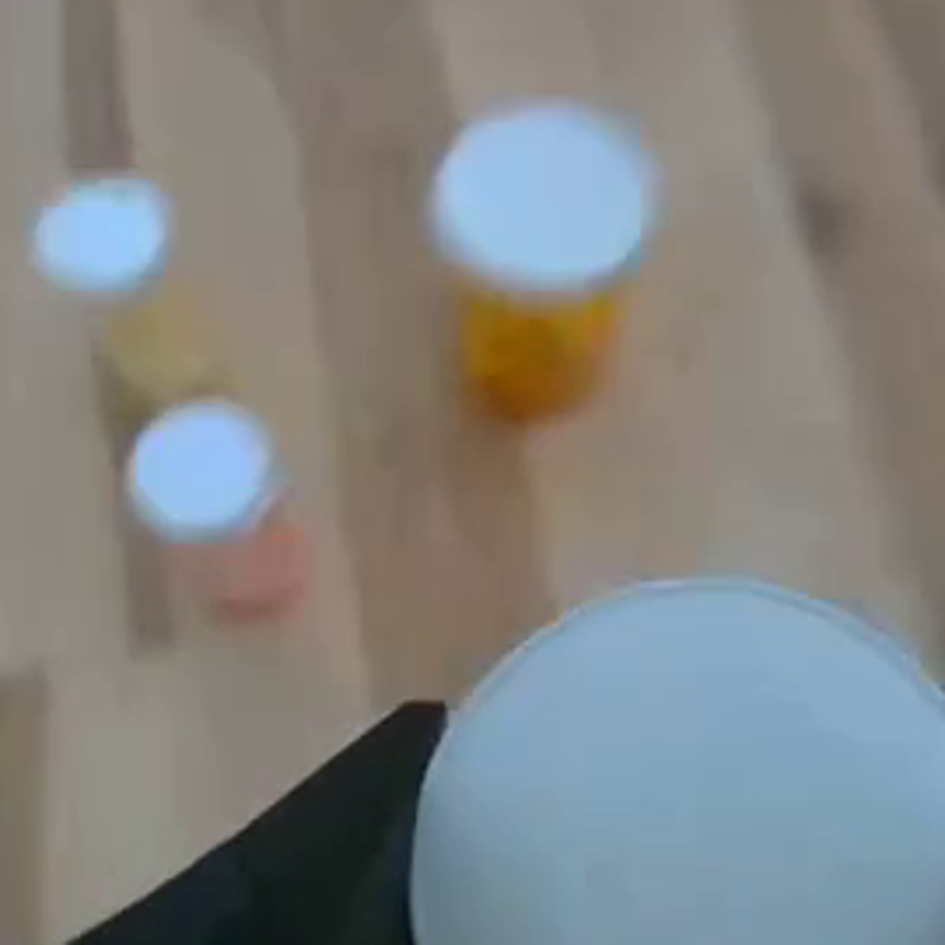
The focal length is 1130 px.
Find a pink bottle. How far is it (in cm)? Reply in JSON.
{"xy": [204, 467], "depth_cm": 21.3}
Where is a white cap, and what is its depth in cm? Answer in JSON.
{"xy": [547, 183], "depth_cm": 23.3}
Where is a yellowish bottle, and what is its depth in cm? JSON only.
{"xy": [103, 225], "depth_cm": 23.0}
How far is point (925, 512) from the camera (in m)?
0.29
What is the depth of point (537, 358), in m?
0.26
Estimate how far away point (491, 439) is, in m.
0.29
